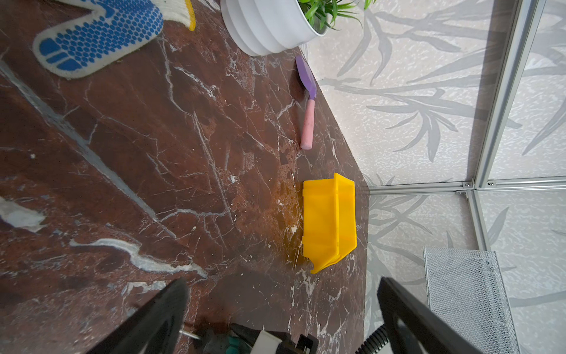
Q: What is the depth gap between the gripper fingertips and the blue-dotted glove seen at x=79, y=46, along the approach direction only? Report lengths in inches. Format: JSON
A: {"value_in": 4.7}
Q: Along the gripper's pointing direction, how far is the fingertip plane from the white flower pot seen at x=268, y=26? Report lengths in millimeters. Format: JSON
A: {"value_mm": 244}
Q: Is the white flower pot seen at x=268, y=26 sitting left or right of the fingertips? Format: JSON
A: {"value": "left"}
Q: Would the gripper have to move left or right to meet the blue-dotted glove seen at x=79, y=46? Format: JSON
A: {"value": "left"}
